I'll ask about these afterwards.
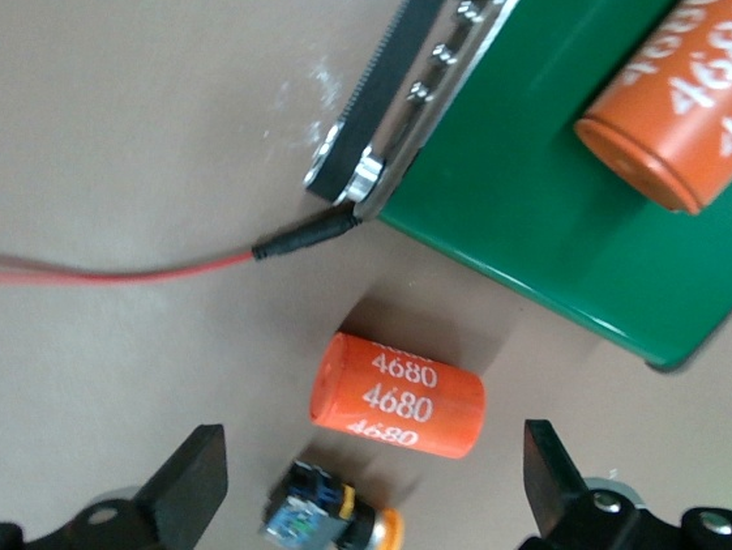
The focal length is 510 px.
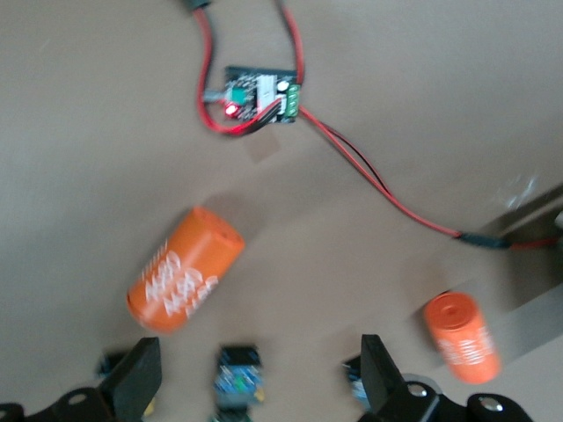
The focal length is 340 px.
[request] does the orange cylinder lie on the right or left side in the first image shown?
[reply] right
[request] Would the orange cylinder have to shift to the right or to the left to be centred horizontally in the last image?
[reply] right
